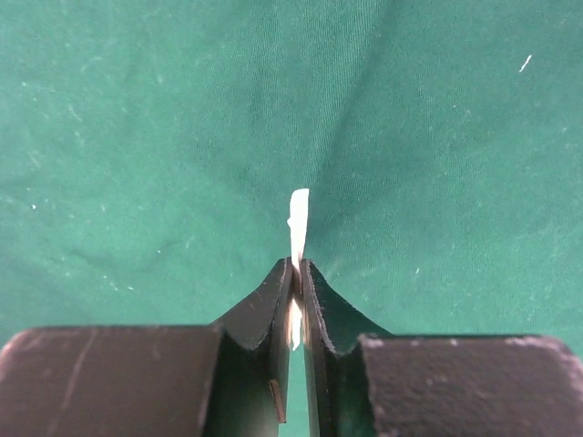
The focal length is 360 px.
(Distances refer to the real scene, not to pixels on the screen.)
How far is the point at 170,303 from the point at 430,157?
0.194 m

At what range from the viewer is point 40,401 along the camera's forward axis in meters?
0.030

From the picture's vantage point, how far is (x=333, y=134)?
174mm

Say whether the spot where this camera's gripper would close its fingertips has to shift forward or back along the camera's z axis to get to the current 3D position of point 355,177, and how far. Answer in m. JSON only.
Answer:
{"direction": "forward", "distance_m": 0.037}

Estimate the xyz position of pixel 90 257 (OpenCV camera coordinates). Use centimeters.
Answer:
(-13.7, 2.2, 23.4)

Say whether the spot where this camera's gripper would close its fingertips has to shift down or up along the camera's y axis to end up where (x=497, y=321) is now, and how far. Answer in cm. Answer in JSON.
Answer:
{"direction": "down", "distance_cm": 4.6}

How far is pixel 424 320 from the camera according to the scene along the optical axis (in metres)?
0.237

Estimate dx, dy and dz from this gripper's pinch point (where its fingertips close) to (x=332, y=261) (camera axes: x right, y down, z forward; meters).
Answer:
(0.022, 0.005, 0.068)

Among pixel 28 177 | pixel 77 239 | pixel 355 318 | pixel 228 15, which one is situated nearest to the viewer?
pixel 355 318

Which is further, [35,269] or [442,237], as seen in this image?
[35,269]

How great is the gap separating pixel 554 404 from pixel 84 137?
21.6 centimetres

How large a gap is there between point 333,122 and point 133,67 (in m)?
0.097

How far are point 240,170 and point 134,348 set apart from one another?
163 millimetres

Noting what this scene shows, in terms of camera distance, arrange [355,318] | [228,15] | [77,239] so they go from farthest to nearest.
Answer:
[77,239], [228,15], [355,318]

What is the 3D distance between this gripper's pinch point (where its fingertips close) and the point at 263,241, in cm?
6.8

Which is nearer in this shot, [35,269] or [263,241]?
[263,241]

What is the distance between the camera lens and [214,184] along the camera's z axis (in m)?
0.196

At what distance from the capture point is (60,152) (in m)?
0.194

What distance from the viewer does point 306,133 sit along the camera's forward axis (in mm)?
175

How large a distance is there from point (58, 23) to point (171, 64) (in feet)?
0.170

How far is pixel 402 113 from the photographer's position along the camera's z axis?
0.166 meters

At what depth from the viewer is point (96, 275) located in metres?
0.243

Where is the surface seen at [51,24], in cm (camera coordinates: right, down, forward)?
(-11.1, -9.0, 15.9)

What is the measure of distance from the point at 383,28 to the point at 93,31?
12.7 centimetres

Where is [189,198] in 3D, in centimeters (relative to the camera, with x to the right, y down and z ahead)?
(-6.2, -1.4, 20.3)

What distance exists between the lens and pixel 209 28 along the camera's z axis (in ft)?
0.504

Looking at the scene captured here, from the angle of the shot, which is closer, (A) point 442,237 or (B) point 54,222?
(A) point 442,237
